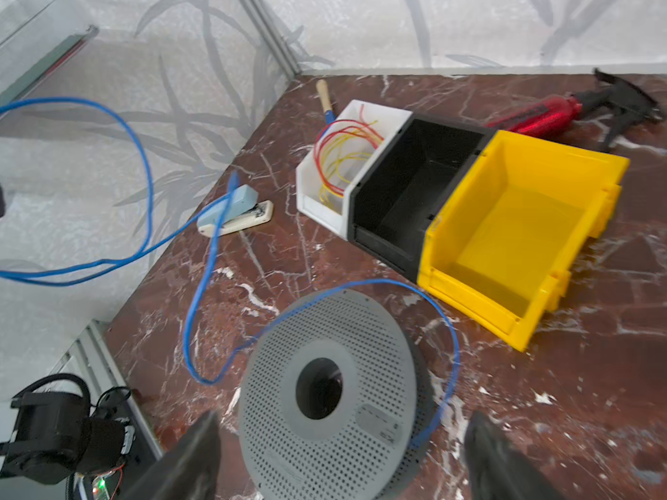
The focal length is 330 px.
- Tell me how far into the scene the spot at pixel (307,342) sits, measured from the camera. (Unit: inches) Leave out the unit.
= 14.4
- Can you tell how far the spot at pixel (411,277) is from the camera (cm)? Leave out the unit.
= 38.2
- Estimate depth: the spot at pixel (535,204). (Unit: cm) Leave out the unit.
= 38.1
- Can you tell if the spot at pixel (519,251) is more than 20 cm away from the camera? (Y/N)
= Y
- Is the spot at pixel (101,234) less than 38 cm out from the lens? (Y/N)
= N
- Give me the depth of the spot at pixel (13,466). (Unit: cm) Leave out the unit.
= 38.6
